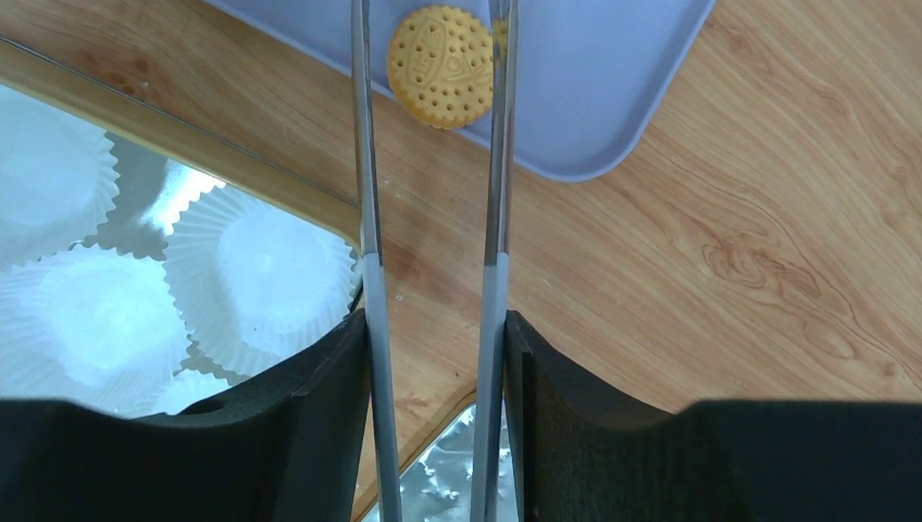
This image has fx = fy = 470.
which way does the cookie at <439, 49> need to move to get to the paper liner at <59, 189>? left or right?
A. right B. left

B

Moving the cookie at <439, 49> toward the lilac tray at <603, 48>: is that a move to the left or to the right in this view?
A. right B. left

A

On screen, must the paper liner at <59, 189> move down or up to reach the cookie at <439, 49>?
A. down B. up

B

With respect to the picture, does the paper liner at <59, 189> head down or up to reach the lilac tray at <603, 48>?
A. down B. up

B

